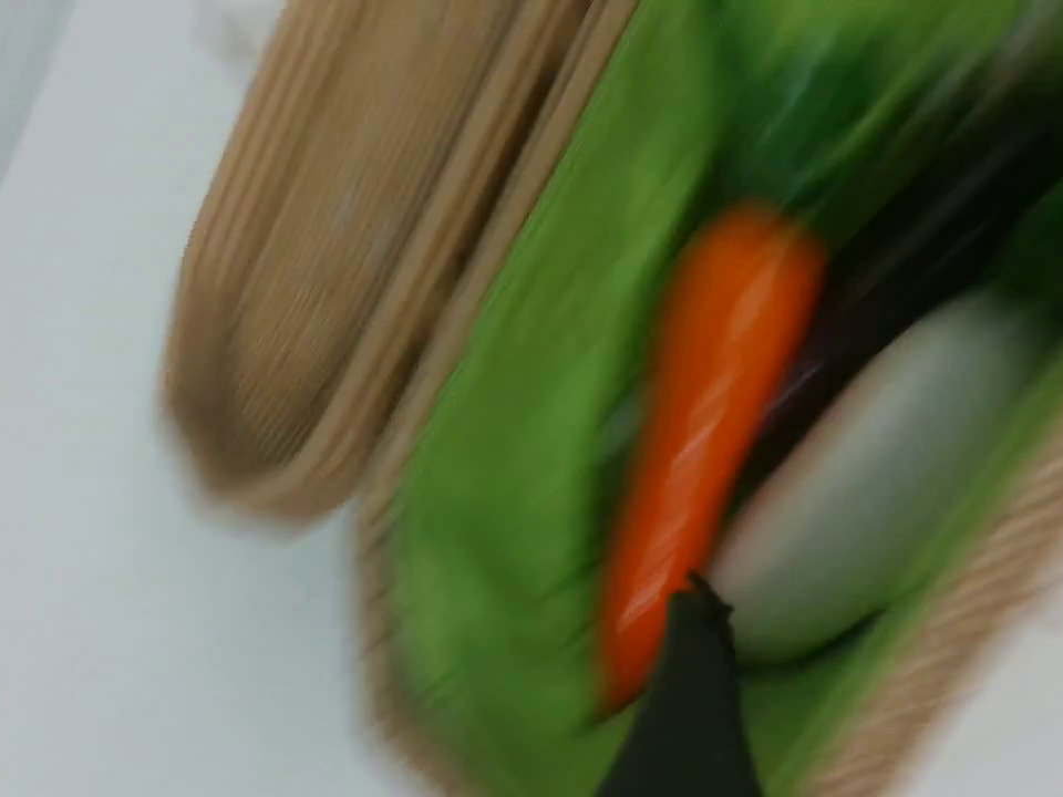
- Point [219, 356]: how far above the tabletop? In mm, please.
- 42mm
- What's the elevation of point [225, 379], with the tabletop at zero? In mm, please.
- 45mm
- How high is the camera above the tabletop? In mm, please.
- 382mm
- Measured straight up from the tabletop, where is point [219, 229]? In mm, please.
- 47mm
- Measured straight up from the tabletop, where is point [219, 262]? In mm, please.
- 45mm
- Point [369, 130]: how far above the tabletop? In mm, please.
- 42mm
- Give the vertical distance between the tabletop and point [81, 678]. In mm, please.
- 0mm
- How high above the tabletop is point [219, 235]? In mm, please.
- 47mm
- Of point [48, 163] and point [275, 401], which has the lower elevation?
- point [48, 163]
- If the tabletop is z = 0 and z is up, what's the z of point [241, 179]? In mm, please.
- 47mm
